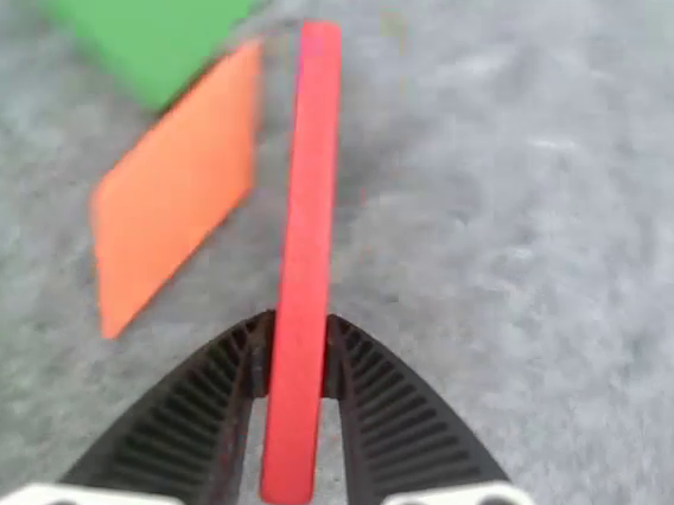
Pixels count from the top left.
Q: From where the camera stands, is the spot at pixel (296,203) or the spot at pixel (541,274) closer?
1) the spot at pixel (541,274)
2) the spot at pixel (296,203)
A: 2
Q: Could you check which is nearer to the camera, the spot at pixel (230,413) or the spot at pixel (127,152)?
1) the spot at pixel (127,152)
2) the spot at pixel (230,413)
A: 2
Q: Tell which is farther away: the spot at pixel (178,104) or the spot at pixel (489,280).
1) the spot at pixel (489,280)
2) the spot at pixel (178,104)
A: 1
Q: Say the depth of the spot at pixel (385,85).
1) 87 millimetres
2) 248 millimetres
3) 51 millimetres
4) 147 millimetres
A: 4
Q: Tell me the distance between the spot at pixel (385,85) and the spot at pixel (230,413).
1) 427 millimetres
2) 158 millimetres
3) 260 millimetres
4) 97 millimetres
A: 4
